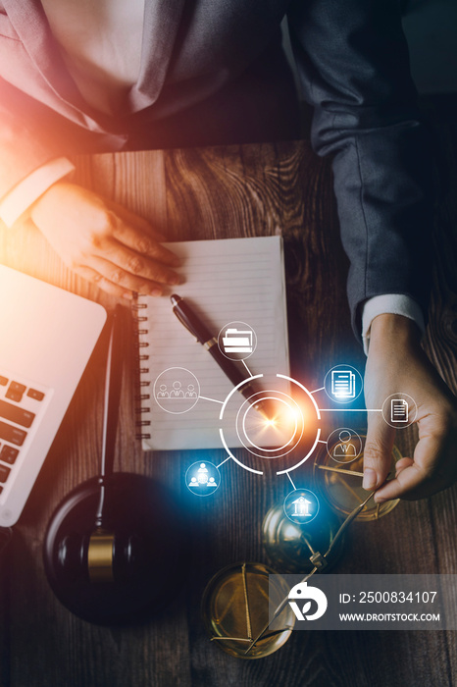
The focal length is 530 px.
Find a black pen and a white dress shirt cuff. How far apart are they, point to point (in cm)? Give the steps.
Black pen: at (214, 349), depth ≈ 50.4 cm
White dress shirt cuff: at (389, 307), depth ≈ 49.7 cm
Offset across the image ≈ 16.9 cm
Depth offset = 50.4 − 49.7 = 0.7 cm
Straight-line distance = √(offset across the image² + depth offset²) = √(16.9² + 0.7²) = 16.9 cm
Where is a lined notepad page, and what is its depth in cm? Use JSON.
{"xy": [217, 305], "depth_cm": 51.6}
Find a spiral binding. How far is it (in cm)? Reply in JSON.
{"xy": [141, 370], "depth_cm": 51.2}
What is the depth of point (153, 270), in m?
0.52
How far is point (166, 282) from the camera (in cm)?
52.3
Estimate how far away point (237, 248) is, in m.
0.53
